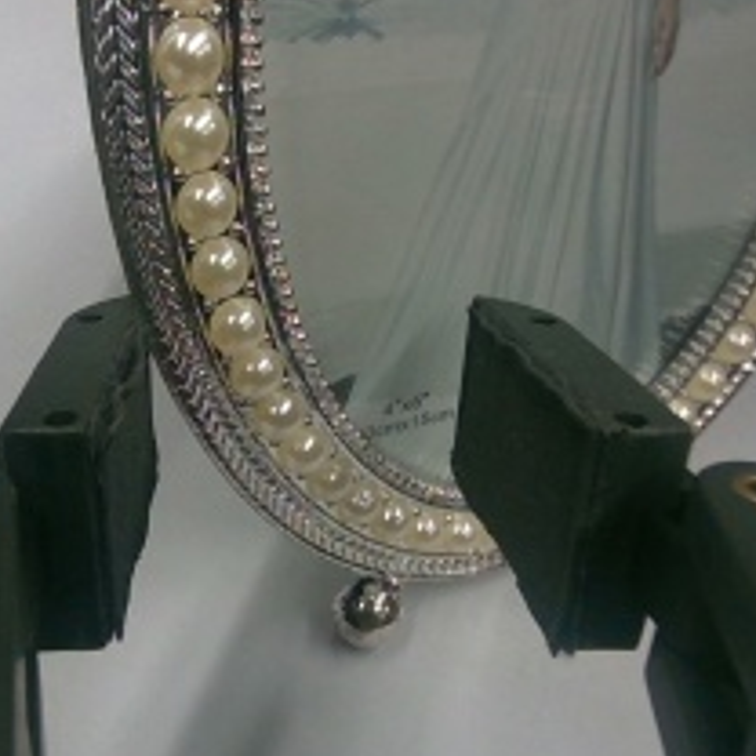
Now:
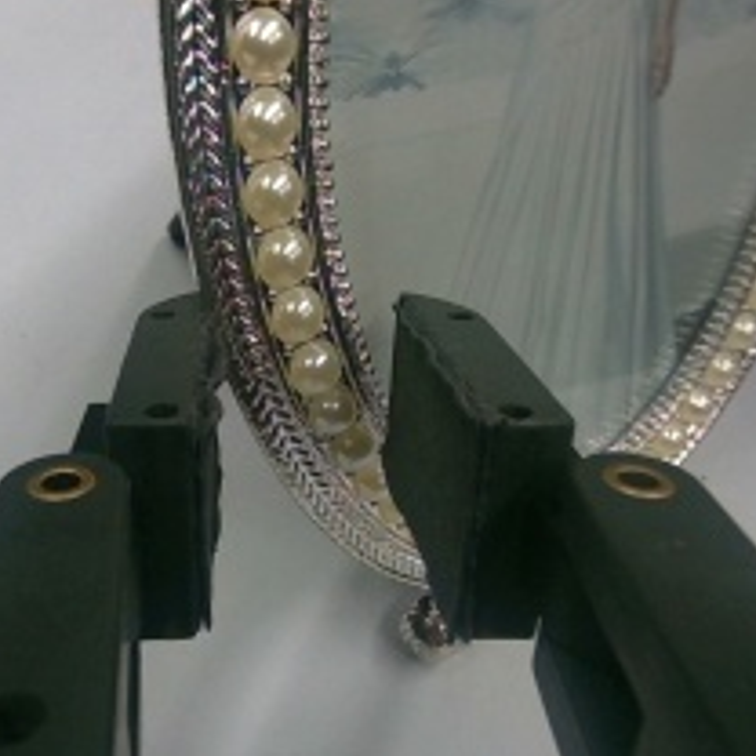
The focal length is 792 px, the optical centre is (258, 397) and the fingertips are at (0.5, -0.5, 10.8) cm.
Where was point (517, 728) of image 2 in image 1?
[455, 714]
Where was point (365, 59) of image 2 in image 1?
[314, 0]
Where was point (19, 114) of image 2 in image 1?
out of view
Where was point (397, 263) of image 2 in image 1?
[339, 225]
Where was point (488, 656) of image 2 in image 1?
[425, 638]
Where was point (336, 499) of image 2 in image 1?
[291, 501]
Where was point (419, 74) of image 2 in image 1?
[376, 22]
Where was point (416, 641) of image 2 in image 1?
[345, 625]
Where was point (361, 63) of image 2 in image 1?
[310, 3]
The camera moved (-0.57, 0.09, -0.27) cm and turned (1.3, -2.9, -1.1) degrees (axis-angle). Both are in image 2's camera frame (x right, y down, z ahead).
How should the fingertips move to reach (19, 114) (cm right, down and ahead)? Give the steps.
Match in image 1: out of view, so can't triangulate
Estimated depth ≈ 25.4 cm
Right of the camera = (x − centre x) × depth ÷ focal length = (19 − 258) × 25.4 ÷ 792 = -7.7 cm
Down from the camera = (y − centre y) × depth ÷ focal length = (114 − 397) × 25.4 ÷ 792 = -9.1 cm
From the fingertips = (right, down, depth) − fingertips = (-7.7, -9.1, 25.4) − (0.5, -0.5, 10.8) = (-8.2, -8.6, 14.6) cm
Would closing now pinch that exact spot? no
